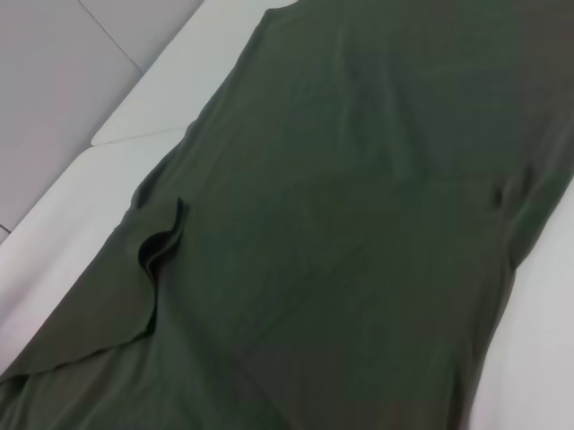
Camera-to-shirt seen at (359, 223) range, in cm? 40.6
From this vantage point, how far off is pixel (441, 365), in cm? 29.2
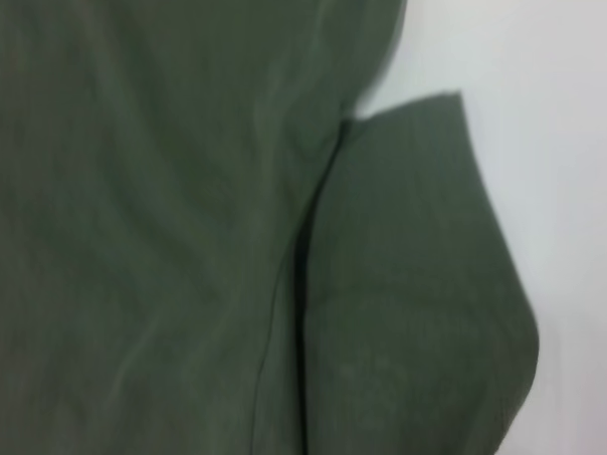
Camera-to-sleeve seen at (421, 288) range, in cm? 22.0
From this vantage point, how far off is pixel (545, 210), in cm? 21.8
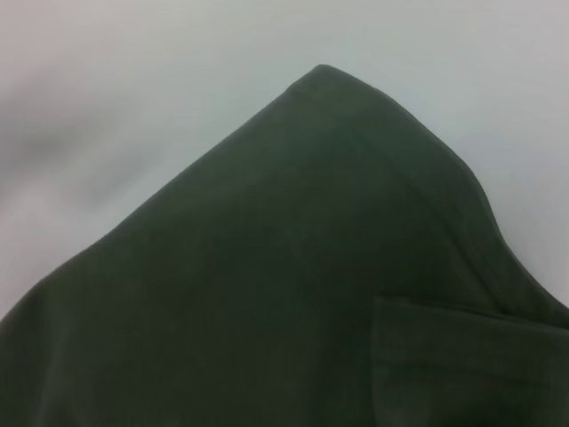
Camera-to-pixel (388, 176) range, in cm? 20.4
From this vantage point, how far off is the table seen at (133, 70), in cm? 27.3
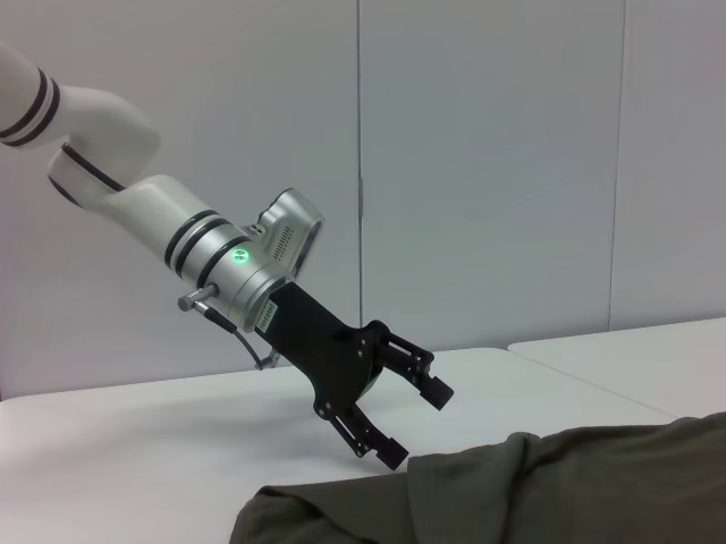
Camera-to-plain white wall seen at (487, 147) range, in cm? 90.9
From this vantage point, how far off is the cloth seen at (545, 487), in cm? 48.0
